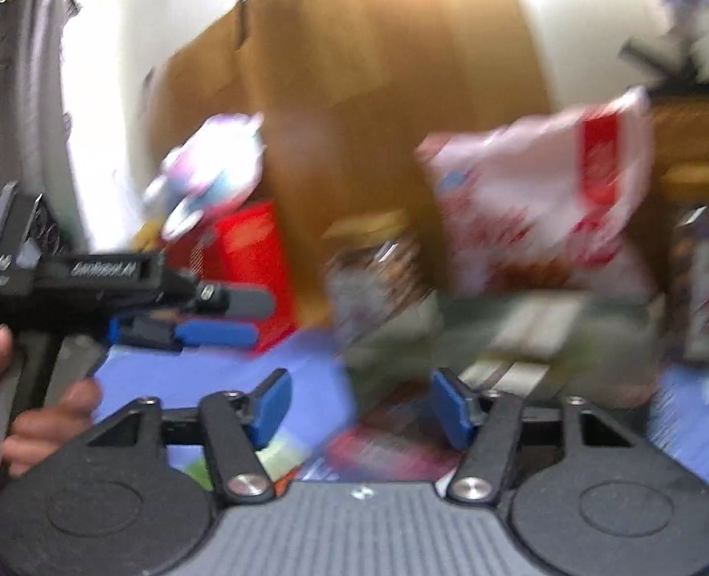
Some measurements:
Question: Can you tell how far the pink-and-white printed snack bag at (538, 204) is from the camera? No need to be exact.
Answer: Somewhere near 11 in.

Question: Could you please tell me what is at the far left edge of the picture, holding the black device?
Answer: A person's hand

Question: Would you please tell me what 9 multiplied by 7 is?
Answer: 63

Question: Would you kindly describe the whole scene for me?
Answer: A blurry indoor view shows a blue-covered surface with a printed bag, jars and a red item standing on it, with a brown wooden backdrop behind. A gripper's dark jaws with blue tips fill the bottom of the picture. Another black gripper-like device is held in from the left.

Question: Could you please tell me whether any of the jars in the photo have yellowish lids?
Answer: Yes, there are jars with yellowish lids.

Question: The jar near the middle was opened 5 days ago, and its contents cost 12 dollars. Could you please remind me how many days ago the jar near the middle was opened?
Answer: 5 days ago

